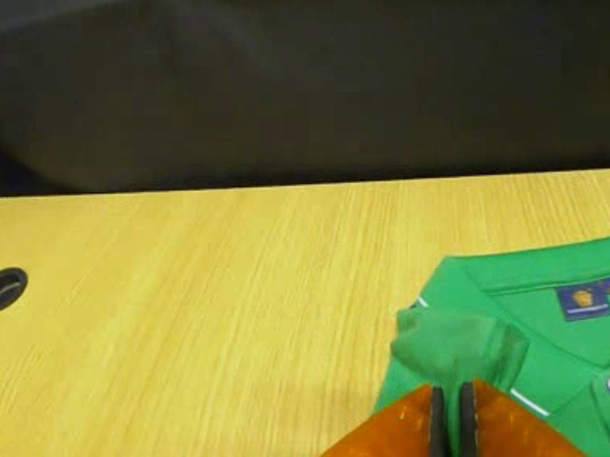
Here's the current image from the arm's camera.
Which sits further from the lens, the counter @ (161, 353) or point (223, 70)? Answer in a sentence. -> Looking at point (223, 70) and the counter @ (161, 353), the one further back is point (223, 70).
Would you say point (150, 65) or point (322, 437) is farther from the camera? Answer in a sentence. -> Of point (150, 65) and point (322, 437), the more remote from the camera is point (150, 65).
How much distance separates the camera from point (374, 437) (mm)? Answer in a sentence. -> The image puts point (374, 437) at a depth of 117mm.
